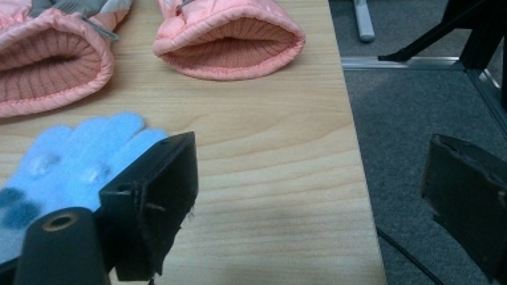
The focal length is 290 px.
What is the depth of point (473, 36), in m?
1.179
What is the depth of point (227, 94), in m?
0.192
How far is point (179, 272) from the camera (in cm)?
11.5
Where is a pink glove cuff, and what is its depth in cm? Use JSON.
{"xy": [55, 56], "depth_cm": 17.4}
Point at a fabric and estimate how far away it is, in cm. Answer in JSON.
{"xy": [74, 158], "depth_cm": 14.9}
